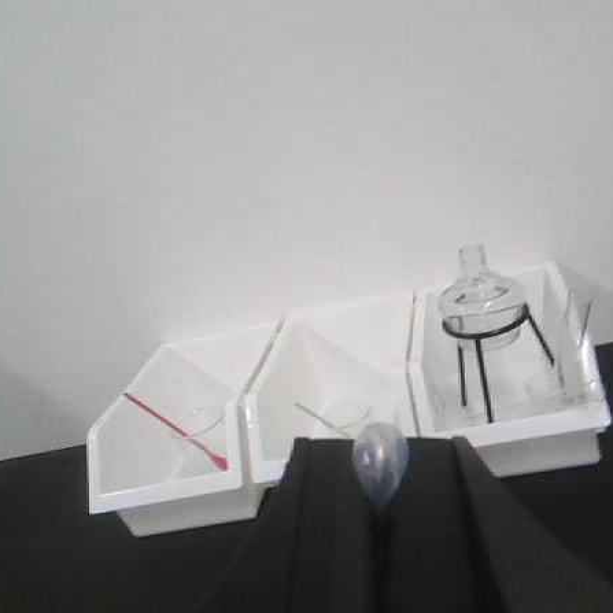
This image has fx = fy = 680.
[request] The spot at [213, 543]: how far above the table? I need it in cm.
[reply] approx. 0.0 centimetres
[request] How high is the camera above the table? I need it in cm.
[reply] approx. 38.5 centimetres
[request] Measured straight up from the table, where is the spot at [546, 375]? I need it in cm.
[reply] approx. 5.1 centimetres
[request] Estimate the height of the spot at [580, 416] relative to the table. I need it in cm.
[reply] approx. 6.1 centimetres
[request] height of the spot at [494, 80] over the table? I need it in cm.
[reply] approx. 30.1 centimetres
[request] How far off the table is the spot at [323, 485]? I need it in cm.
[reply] approx. 32.2 centimetres
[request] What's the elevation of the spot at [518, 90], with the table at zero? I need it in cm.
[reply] approx. 28.6 centimetres
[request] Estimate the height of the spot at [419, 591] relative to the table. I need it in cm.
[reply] approx. 32.0 centimetres
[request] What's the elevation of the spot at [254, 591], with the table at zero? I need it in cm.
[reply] approx. 32.8 centimetres
